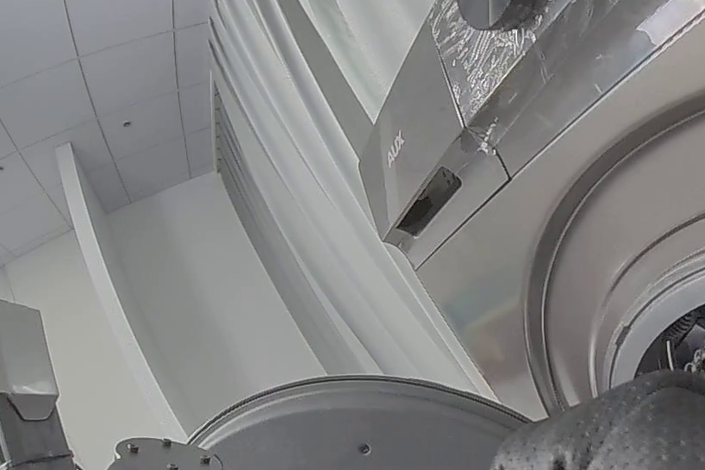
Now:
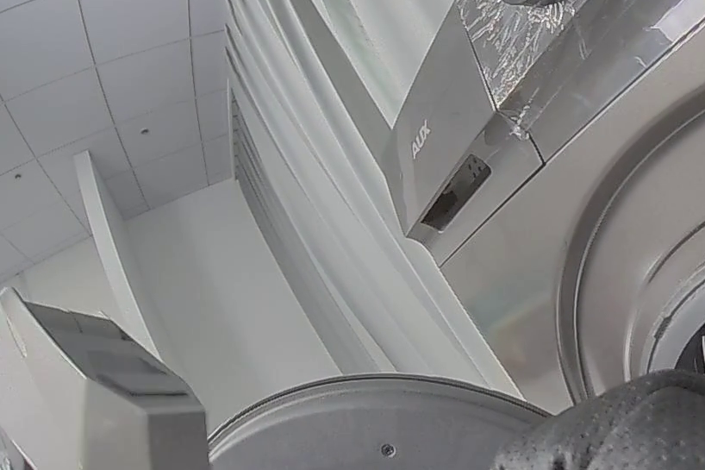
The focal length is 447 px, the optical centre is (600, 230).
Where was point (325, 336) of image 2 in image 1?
[309, 336]
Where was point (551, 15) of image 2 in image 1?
[514, 39]
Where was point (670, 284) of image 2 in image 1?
[631, 295]
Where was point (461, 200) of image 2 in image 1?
[435, 208]
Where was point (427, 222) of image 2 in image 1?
[403, 227]
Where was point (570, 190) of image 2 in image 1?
[535, 204]
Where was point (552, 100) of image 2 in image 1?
[518, 119]
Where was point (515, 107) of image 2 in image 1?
[482, 124]
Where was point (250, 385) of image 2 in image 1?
[234, 383]
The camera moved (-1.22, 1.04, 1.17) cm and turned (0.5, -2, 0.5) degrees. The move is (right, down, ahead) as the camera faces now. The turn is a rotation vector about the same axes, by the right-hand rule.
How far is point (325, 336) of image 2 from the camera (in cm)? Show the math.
Same point in image 1: (309, 336)
Lens distortion: too large to triangulate
Depth by eye ≈ 338.4 cm
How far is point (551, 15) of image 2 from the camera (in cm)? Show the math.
Same point in image 1: (514, 39)
Lens distortion: too large to triangulate
Depth by eye ≈ 19.8 cm
